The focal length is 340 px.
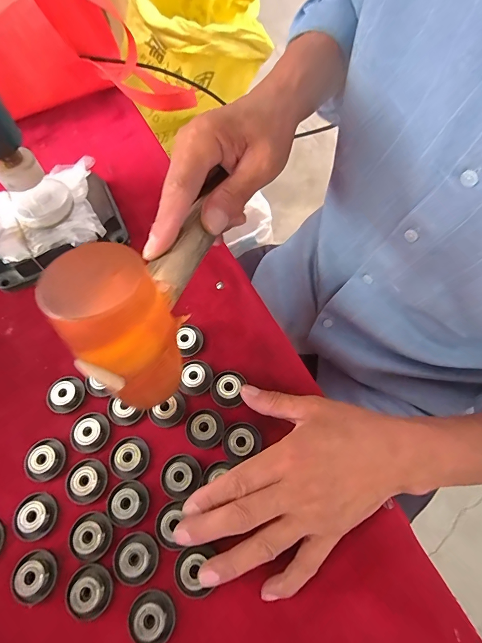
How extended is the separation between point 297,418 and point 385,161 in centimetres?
22.9

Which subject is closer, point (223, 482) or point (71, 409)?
point (223, 482)

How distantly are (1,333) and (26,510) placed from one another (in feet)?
0.571

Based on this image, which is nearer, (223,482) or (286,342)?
(223,482)

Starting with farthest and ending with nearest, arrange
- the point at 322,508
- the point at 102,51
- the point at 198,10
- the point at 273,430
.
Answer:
1. the point at 198,10
2. the point at 102,51
3. the point at 273,430
4. the point at 322,508

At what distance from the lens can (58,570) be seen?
0.261m

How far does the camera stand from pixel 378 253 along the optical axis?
331 mm

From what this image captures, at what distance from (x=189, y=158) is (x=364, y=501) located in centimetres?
26.6

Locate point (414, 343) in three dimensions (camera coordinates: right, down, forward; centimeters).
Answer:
(18.2, 2.3, 36.0)

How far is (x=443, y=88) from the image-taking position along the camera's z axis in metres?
0.221

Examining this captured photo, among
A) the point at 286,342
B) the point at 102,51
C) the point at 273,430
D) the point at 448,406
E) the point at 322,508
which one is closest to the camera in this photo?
the point at 322,508

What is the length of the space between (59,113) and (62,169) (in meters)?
0.157

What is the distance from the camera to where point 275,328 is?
0.334 metres

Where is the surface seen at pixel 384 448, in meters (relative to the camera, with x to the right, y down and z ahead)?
(0.105, 0.093, 0.251)

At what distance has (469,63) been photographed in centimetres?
20.0

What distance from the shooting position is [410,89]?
0.247 metres

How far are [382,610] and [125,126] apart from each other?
0.597 m

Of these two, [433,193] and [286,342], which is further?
[286,342]

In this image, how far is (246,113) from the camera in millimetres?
235

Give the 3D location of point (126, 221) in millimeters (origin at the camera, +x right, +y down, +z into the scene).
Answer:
(-134, -117, 402)

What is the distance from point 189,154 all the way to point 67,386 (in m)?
0.227

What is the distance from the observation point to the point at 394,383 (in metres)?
0.397

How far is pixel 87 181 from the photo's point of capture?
389 millimetres
